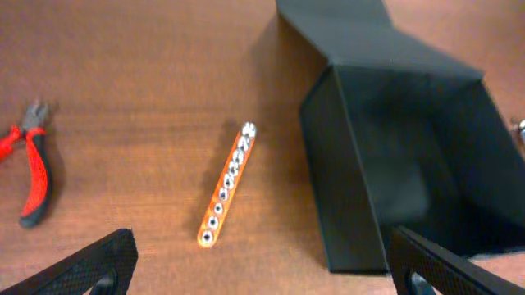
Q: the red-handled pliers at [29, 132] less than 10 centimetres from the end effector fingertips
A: No
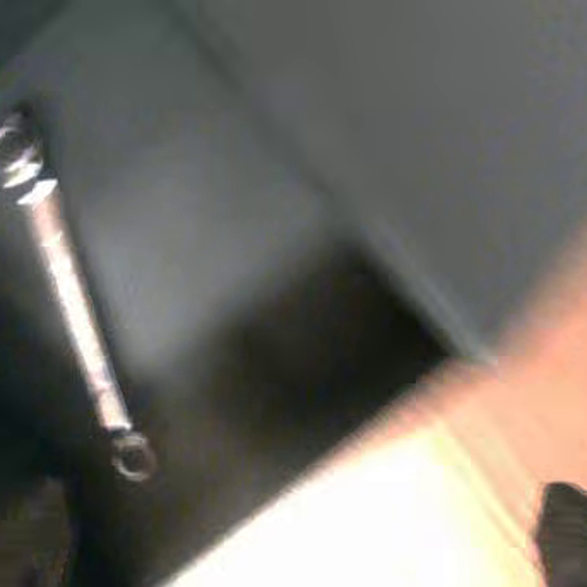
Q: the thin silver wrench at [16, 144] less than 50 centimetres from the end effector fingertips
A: Yes
